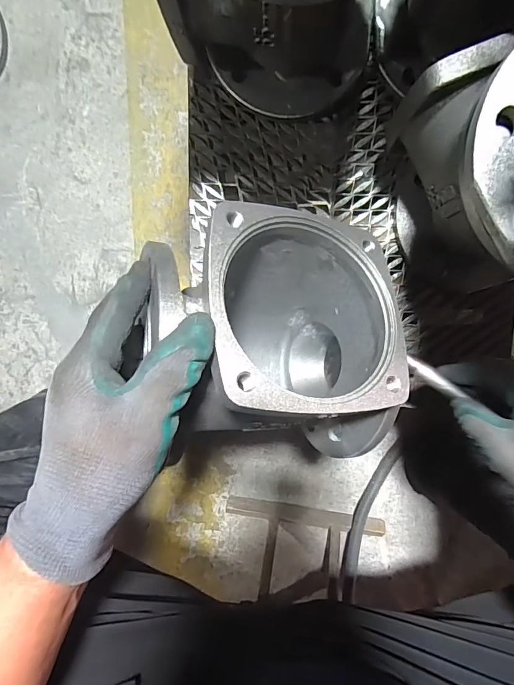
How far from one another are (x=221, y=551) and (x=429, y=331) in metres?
0.584

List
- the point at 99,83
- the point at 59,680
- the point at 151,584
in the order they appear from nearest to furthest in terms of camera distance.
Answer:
the point at 59,680
the point at 151,584
the point at 99,83

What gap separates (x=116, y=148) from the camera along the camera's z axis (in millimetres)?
683

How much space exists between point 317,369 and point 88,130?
1.908 ft

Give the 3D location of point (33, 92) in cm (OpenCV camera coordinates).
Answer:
(-37.3, -41.7, 69.1)

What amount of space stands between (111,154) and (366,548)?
854mm

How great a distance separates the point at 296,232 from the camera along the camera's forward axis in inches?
12.16

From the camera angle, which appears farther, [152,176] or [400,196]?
[152,176]

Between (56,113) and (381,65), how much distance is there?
543 mm

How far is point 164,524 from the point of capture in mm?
765

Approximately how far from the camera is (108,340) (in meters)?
0.232

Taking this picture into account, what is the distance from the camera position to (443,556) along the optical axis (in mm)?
717

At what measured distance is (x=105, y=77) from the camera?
2.213 feet

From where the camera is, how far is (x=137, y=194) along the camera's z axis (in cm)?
68.7

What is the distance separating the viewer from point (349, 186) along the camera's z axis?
46.4cm

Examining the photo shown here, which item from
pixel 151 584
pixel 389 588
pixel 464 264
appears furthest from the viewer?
pixel 389 588

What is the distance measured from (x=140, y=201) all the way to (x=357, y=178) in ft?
1.285

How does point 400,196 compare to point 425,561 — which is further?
point 425,561

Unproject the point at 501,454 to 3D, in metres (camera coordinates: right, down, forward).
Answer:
(0.200, 0.092, 0.308)

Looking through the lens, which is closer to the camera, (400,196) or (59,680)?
(59,680)

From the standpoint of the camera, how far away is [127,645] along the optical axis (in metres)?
0.334

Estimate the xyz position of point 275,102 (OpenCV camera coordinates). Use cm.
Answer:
(2.1, -26.9, 45.3)

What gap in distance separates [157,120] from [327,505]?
2.429 ft
